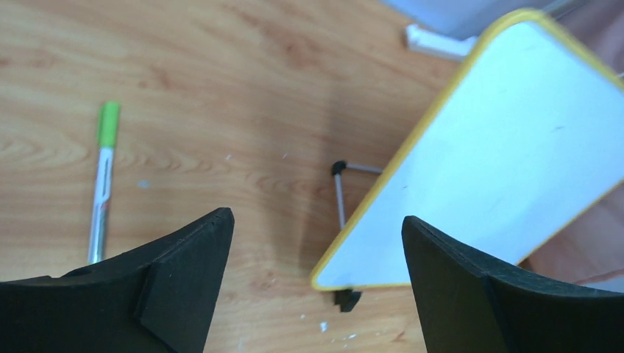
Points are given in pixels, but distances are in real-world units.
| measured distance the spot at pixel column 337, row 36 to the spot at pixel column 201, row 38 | 192 mm |
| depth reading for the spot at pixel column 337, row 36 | 443 mm |
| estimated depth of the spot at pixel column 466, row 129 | 225 mm |
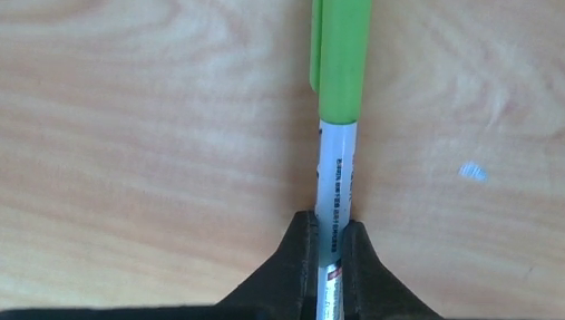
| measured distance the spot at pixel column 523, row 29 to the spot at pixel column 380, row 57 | 37 mm |
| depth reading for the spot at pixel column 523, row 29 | 119 mm |
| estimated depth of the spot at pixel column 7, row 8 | 132 mm |
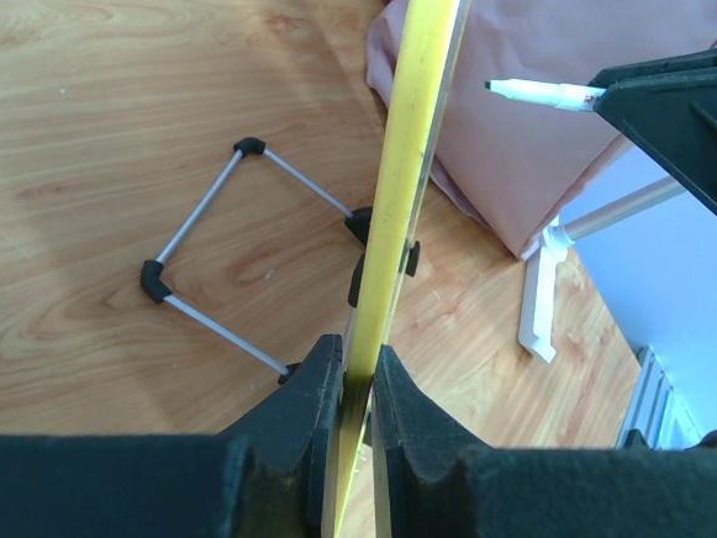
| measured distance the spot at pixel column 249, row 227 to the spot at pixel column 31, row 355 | 158 mm |
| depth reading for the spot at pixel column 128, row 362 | 273 mm |
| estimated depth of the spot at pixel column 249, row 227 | 363 mm |
